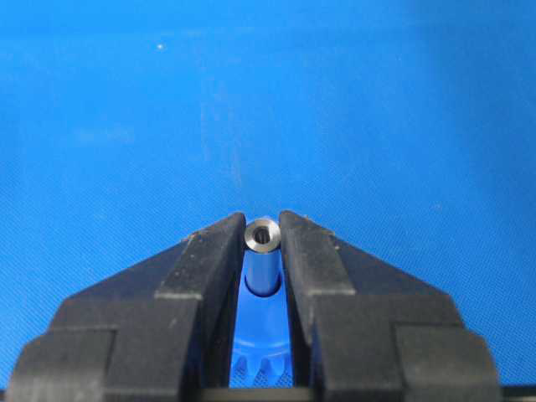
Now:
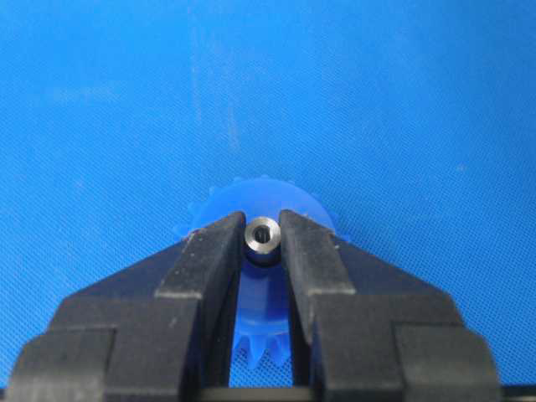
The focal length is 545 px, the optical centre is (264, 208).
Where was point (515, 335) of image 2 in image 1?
hidden
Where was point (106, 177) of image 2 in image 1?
[124, 211]
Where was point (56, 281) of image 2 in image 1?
hidden
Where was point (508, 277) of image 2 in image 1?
[480, 303]
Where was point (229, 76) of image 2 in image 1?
[234, 122]
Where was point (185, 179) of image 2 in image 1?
[194, 213]
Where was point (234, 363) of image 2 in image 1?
[233, 379]
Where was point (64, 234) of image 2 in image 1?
[86, 261]
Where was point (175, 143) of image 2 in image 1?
[185, 181]
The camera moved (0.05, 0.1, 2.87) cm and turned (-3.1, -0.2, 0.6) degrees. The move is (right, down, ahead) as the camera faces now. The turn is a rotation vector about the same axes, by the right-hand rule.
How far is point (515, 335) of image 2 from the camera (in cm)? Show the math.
In image 1: hidden, so can't triangulate
Estimated depth ≈ 20.8 cm
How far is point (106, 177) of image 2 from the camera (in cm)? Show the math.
In image 1: (124, 211)
Lens distortion: small
Without the rotation = (124, 211) rotated by (3.1, 0.2, -0.6) degrees = (126, 183)
Shift in x = 126 − 106 = 20 px
Pixels from centre = 126 − 264 = -138 px
Depth = (focal length × move right − pixels from centre × move ahead) ÷ shift = (545 × 0.05 − (-138) × 2.87) ÷ 20 = (27.25 − (-396.06)) ÷ 20 = 423.31 ÷ 20 = 21.2 cm
